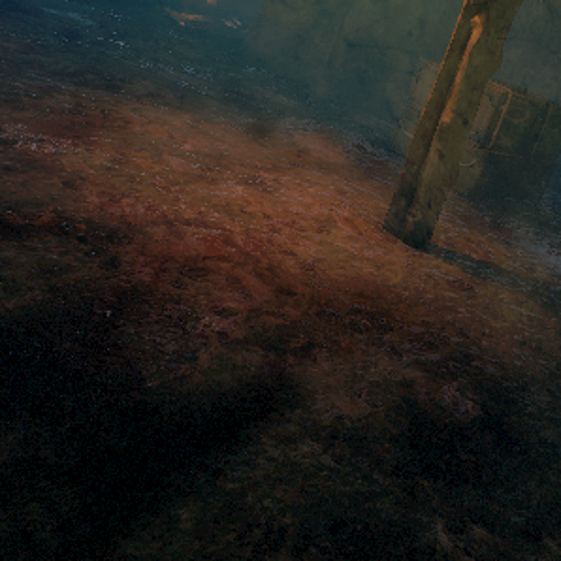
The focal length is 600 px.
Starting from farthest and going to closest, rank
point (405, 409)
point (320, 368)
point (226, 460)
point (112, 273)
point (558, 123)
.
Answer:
point (558, 123), point (112, 273), point (320, 368), point (405, 409), point (226, 460)

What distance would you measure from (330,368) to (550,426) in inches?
60.7

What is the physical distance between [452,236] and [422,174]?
47.8 inches

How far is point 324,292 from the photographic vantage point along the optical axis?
16.2ft

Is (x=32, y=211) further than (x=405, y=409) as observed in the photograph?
Yes

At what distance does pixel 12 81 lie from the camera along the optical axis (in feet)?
24.0

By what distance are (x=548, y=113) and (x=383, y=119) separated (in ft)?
15.0

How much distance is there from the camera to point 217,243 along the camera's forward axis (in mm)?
5221

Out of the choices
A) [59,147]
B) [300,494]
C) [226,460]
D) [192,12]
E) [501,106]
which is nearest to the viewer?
[300,494]

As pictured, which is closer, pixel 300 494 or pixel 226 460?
pixel 300 494

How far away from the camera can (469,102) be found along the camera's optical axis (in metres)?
5.75

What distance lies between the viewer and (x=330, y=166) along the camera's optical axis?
8417 millimetres

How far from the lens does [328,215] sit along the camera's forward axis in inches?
250

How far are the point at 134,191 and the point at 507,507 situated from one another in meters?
4.08

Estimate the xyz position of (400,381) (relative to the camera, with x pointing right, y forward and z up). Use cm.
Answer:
(81, 399, -66)

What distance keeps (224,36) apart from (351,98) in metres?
5.77

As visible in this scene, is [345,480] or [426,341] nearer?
[345,480]

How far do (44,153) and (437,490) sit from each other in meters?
4.61

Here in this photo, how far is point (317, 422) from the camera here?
11.4ft

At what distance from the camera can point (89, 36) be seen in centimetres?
1162

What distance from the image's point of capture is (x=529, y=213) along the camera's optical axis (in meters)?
9.07

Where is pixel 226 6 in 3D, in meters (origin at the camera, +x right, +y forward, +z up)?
(-2.03, 23.44, 10.85)

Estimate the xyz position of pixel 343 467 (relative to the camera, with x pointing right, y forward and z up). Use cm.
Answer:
(34, 314, -94)
